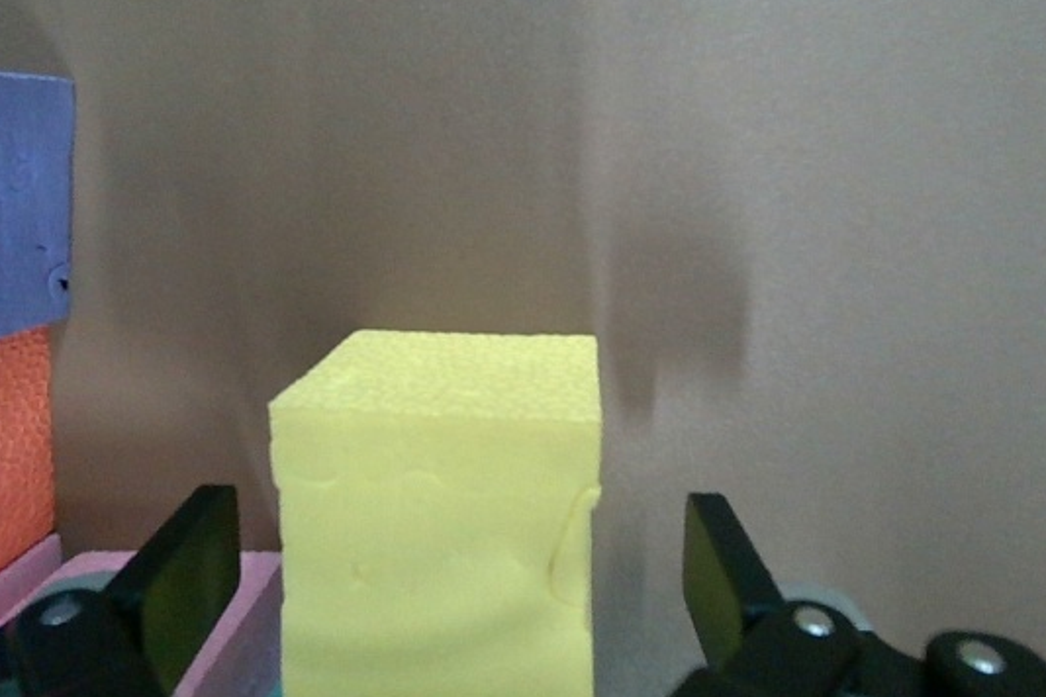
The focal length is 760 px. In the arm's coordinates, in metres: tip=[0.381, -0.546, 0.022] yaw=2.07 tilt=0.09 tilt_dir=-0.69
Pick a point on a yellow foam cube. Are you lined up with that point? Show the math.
Yellow foam cube: at (437, 457)
Spot straight below the gripper: (463, 532)
Gap right in the picture ≈ 0.001 m
Gap up in the picture ≈ 0.031 m
Picture right, in the arm's axes = (cos(yaw), sin(yaw)) = (cos(2.07), sin(2.07)) = (-0.479, 0.878)
Picture up, in the arm's axes = (-sin(yaw), cos(yaw)) = (-0.878, -0.479)
Move = gap right × picture right + gap up × picture up = 0.001 × (-0.479, 0.878) + 0.031 × (-0.878, -0.479) = (-0.028, -0.014) m
Target = tip + move = (0.381, -0.546) + (-0.028, -0.014) = (0.353, -0.560) m
Distance to move = √((-0.028)² + (-0.014)²) = 0.031 m
Lined up (within 0.02 m)? 0.031 ≥ 0.02, so no
